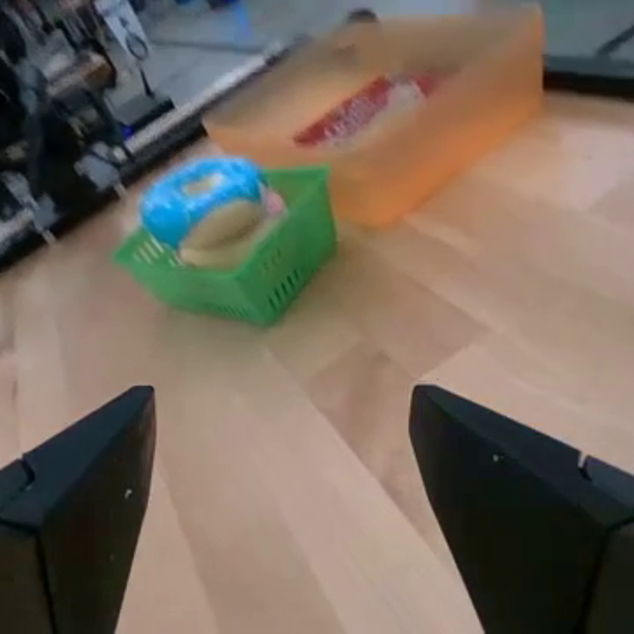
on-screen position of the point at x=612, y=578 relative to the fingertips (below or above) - below
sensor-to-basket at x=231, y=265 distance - 14 in
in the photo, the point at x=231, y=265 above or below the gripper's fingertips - above
